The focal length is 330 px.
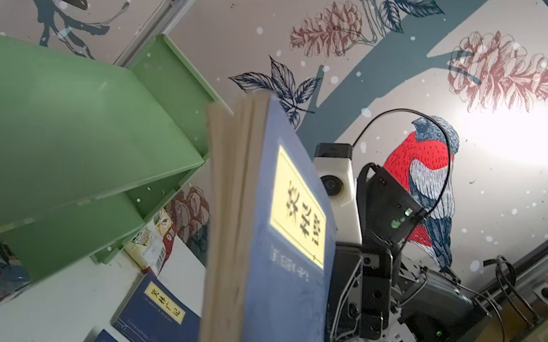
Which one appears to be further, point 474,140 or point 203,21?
point 203,21

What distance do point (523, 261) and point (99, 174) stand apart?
928 millimetres

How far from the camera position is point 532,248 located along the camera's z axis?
812 mm

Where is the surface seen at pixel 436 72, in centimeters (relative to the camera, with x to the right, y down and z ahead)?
(36.0, -20.4, 74.7)

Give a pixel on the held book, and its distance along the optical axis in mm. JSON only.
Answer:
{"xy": [274, 313], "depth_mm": 110}

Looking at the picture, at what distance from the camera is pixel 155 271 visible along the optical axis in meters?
0.68

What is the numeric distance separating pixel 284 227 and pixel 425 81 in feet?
2.45

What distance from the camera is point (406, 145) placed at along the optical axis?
0.79m

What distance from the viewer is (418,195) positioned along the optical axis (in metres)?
0.81

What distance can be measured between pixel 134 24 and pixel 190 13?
13.7 centimetres

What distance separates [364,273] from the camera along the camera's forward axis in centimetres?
28.3

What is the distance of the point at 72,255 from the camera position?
0.42m

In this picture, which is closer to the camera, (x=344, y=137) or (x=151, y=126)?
(x=151, y=126)

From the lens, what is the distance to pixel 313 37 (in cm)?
77.8

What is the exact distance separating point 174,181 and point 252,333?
496mm

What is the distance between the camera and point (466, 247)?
2.709ft

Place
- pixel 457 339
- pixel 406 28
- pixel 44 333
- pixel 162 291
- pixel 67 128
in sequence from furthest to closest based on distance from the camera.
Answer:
pixel 406 28
pixel 162 291
pixel 457 339
pixel 44 333
pixel 67 128

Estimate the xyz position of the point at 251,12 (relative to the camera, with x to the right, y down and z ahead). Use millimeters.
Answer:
(-54, -358, 796)
